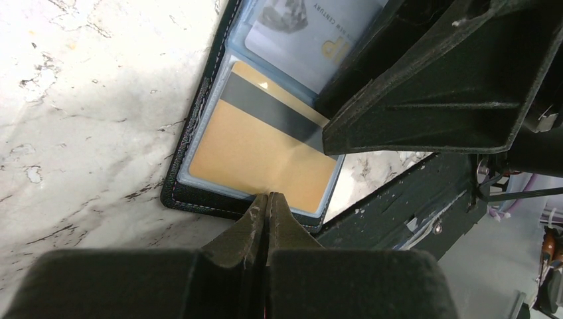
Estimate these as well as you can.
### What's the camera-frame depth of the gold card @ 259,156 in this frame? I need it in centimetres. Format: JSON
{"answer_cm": 14.5}

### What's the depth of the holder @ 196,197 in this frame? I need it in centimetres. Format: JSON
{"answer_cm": 13.1}

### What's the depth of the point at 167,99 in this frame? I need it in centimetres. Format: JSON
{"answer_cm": 11.8}

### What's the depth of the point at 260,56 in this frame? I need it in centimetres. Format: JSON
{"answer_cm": 13.4}

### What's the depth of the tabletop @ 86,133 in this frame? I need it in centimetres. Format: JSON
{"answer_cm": 10.3}

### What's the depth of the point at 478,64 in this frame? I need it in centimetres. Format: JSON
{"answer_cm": 11.3}

